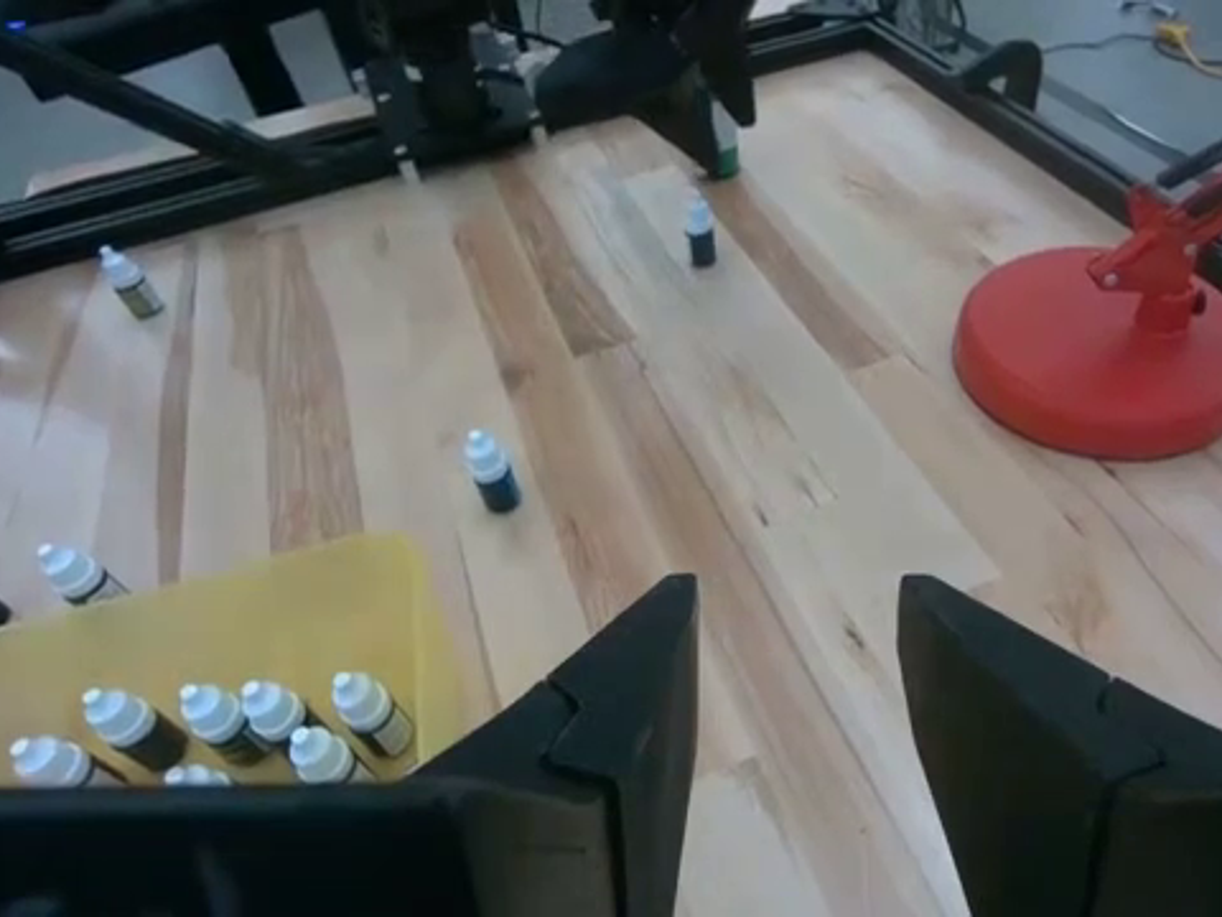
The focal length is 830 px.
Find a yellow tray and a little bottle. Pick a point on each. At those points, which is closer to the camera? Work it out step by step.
Yellow tray: at (329, 610), depth ≈ 35.4 cm
Little bottle: at (365, 704), depth ≈ 31.0 cm
Compare the depths: 31.0 < 35.4
Closer to the camera: little bottle
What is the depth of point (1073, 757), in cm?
6.3
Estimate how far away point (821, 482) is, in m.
0.407
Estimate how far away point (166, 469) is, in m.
0.453
